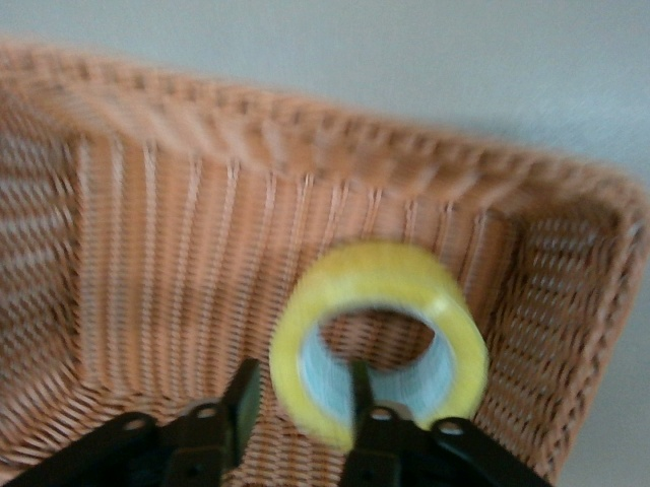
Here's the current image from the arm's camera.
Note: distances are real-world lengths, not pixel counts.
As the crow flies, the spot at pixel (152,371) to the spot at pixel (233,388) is 17.8 centimeters.
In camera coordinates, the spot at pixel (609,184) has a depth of 18.4 centimeters.
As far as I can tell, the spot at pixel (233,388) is 13.5 centimeters from the camera.
